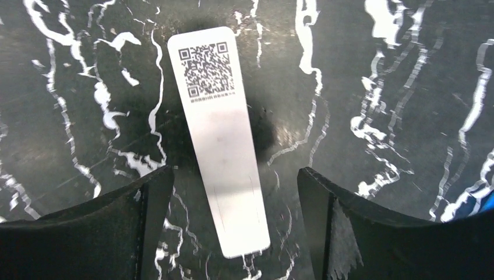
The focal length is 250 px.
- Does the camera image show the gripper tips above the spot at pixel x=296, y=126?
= no
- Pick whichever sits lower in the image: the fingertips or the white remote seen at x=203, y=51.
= the fingertips
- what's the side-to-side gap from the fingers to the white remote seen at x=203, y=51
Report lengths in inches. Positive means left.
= 0.6
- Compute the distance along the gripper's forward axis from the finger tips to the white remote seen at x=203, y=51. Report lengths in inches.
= 1.5
